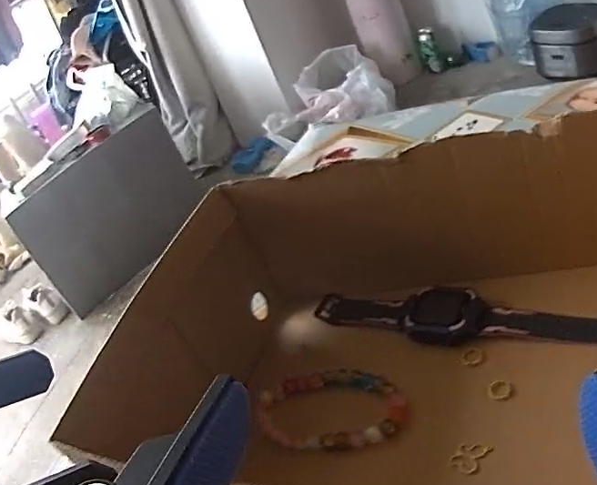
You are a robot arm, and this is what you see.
In terms of depth, which comes first from the camera: point [24, 21] or point [106, 216]?
A. point [24, 21]
B. point [106, 216]

B

is point [15, 44] further away than 3 metres from cam
A. No
B. Yes

A

Point [106, 216] is how far from point [394, 97]?
A. 1.0 metres
B. 2.4 metres
C. 1.5 metres
D. 0.6 metres

A

Of point [394, 97] and point [197, 395], which sits deeper in the scene?
A. point [197, 395]
B. point [394, 97]

B

Which is nearer to the camera, would you say: point [506, 332] or point [58, 314]?
A. point [58, 314]
B. point [506, 332]

B

